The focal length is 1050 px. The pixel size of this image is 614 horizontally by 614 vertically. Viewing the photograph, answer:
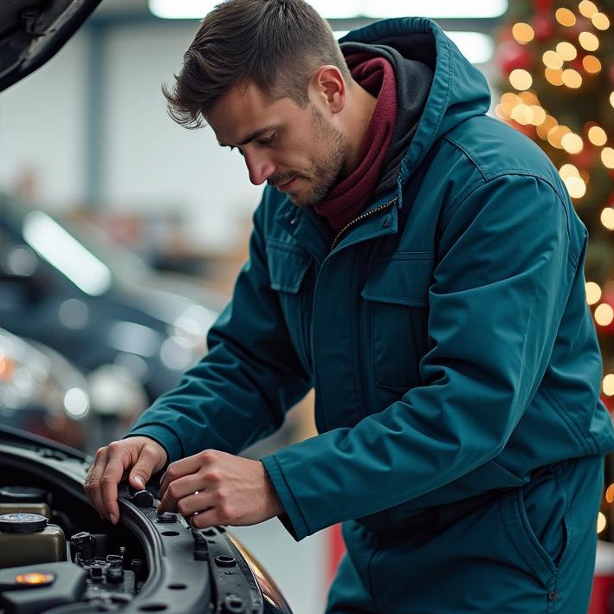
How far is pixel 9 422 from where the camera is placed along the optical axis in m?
4.11

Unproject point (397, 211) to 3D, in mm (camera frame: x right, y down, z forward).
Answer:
(127, -134, 1506)

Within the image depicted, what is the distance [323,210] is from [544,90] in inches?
98.3

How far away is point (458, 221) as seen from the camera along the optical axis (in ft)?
4.80

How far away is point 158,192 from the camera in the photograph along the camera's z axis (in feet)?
46.3

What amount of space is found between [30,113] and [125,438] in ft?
43.8

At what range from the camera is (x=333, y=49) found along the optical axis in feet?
5.18

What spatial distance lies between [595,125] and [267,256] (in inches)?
95.6

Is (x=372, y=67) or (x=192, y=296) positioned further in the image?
(x=192, y=296)

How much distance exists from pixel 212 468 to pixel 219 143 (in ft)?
1.64

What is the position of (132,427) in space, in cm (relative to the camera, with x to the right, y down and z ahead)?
(-28, 20, 171)

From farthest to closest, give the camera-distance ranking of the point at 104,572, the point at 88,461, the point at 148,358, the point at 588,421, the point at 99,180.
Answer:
the point at 99,180
the point at 148,358
the point at 88,461
the point at 588,421
the point at 104,572

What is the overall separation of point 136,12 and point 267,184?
1276 centimetres

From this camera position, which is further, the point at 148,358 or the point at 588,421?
the point at 148,358

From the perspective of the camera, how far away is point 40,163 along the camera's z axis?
14.2 meters

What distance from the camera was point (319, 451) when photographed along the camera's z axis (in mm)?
1348

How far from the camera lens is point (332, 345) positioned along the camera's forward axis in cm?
160

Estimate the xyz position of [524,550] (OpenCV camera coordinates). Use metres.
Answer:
(0.31, 0.35, 1.52)

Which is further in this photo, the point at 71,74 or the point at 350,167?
the point at 71,74

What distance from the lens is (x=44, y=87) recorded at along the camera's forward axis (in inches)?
561

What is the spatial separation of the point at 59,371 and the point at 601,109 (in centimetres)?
247

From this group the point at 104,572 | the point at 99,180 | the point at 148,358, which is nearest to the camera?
the point at 104,572

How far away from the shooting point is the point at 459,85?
159 cm
